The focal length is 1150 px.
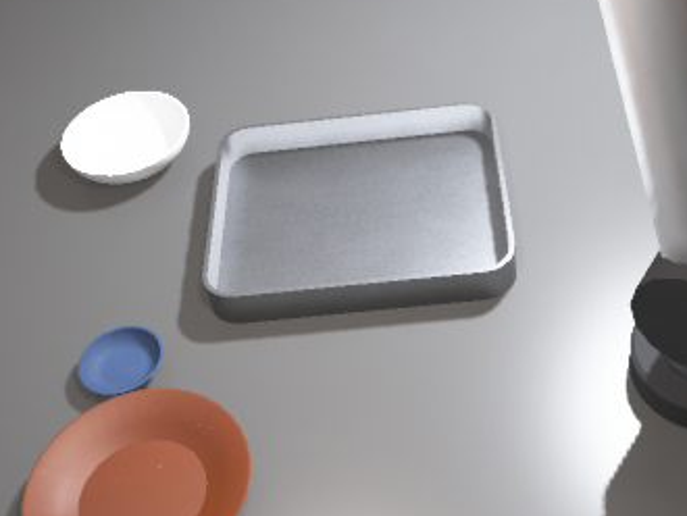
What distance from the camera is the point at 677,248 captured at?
89.2 cm

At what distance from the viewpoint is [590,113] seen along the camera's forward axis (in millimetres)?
1295

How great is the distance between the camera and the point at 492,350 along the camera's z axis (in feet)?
3.561

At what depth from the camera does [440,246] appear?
1.182 meters

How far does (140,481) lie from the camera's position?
3.409 ft

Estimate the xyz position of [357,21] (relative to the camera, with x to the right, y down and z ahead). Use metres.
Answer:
(0.018, -0.309, 1.483)

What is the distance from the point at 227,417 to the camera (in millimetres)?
1049

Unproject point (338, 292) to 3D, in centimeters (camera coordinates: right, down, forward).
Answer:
(-0.5, 3.3, 112.0)

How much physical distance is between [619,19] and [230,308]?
0.520m

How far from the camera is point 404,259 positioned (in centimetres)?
117.8

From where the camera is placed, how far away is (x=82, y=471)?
3.452ft

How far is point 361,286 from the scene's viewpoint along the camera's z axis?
1114 millimetres

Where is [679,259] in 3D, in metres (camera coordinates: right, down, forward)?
(0.265, 0.001, 0.898)
